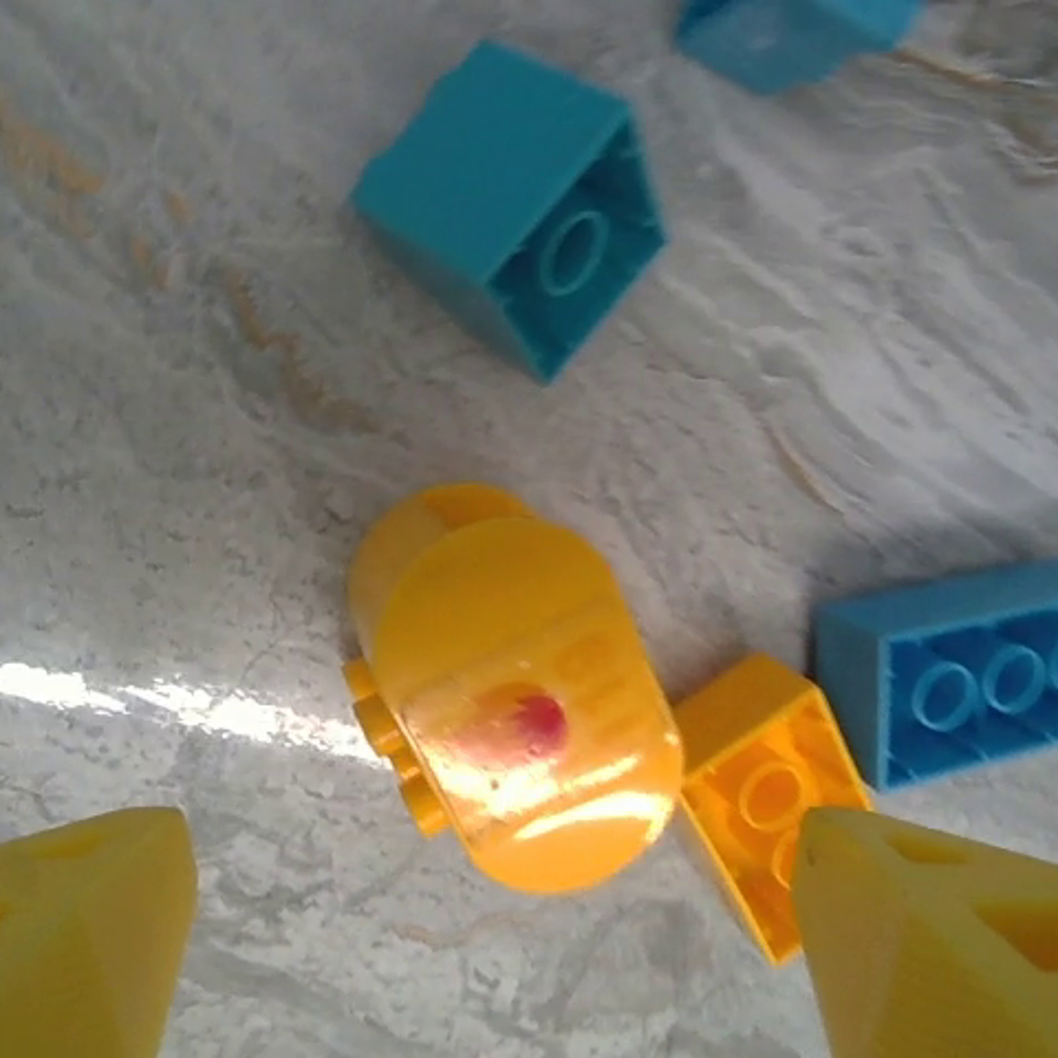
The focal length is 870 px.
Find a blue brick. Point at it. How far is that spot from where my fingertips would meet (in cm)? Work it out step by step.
Where the fingertips would meet: pixel (492, 855), depth ~ 9.3 cm
Blue brick: pixel (510, 199), depth ~ 11.4 cm
Ahead = object depth - fingertip depth = 11.4 - 9.3 = 2.1 cm
Right of the fingertips ~ 0.3 cm
Down from the fingertips ~ -7.9 cm
Total distance = sqrt(ahead**2 + right**2 + down**2) = sqrt(2.1**2 + 0.3**2 + (-7.9)**2) = 8.2 cm
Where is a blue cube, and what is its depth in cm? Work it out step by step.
Position in the image: (774, 45)
Edges: (679, 47), (893, 47)
Size in the image = 893 - 679 = 214 px
Physical size ~ 3.4 cm
Depth = focal length * physical size / size in the image = 870 * 3.4 / 214 = 13.8 cm
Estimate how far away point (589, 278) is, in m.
0.14
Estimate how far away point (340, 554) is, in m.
0.15
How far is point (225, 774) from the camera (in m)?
0.15
